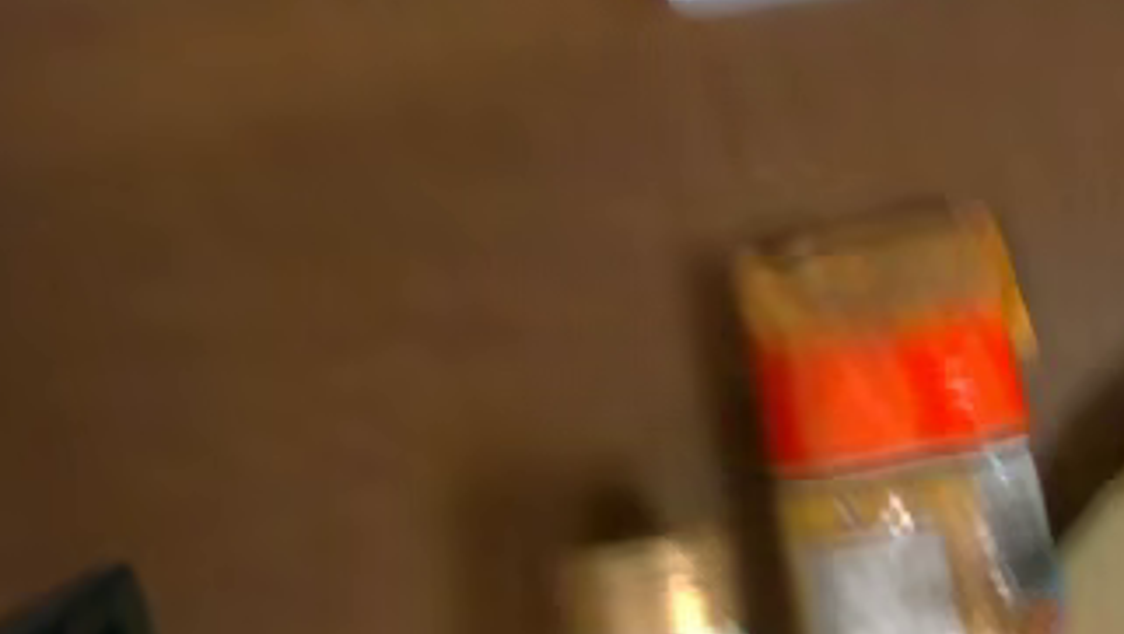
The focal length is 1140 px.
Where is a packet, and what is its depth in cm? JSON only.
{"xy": [880, 302], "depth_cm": 35.8}
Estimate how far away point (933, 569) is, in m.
0.334
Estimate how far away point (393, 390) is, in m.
0.345
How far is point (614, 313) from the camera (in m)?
0.364
